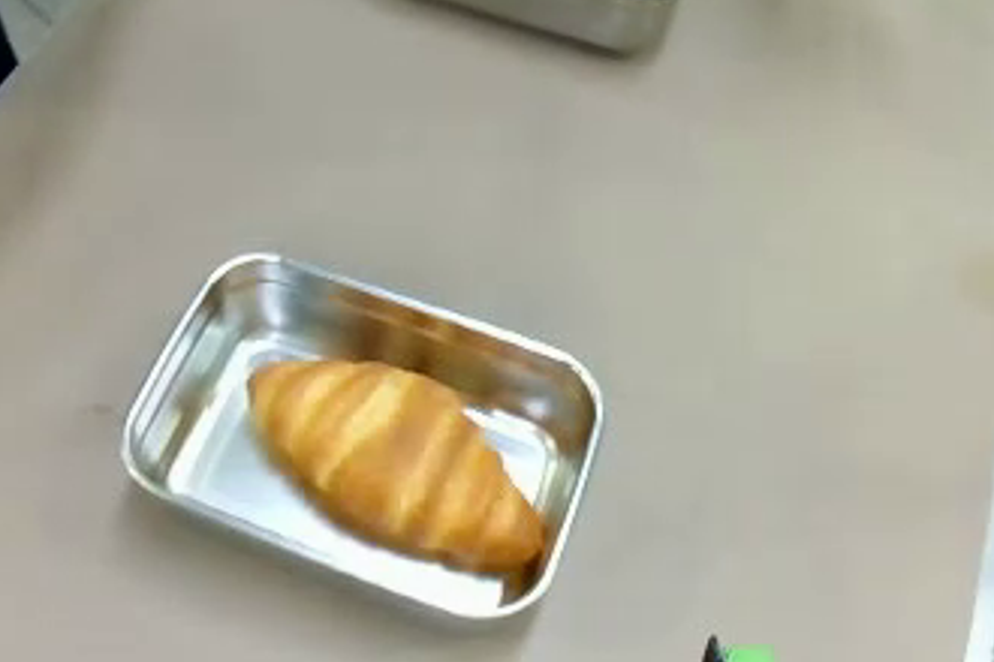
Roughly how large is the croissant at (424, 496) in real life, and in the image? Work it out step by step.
True size ~ 12.0 cm
Edge pixels: (312, 361), (487, 571)
Size in the image = sqrt((487 - 312)**2 + (571 - 361)**2) = 273 px
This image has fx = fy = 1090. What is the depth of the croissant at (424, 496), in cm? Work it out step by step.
Distance from the camera = focal length * true size / size in the image = 1090 * 12.0 / 273 = 47.9 cm
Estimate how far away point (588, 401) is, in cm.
47.1
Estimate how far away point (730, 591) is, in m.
0.475
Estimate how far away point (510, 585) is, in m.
0.468
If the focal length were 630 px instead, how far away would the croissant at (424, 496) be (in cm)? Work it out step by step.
Distance from the camera = focal length * true size / size in the image = 630 * 12.0 / 273 = 27.7 cm
